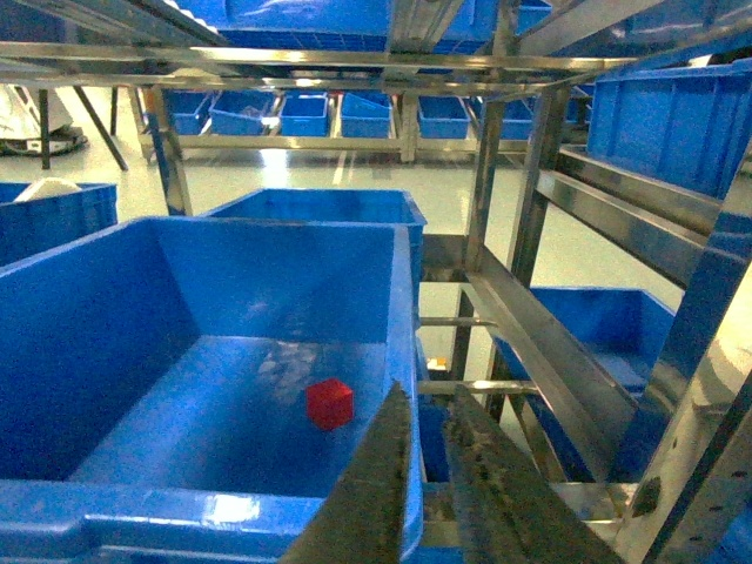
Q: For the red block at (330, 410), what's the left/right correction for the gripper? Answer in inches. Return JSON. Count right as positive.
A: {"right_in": -2.8}
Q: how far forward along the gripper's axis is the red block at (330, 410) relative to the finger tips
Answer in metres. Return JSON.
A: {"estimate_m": 0.275}
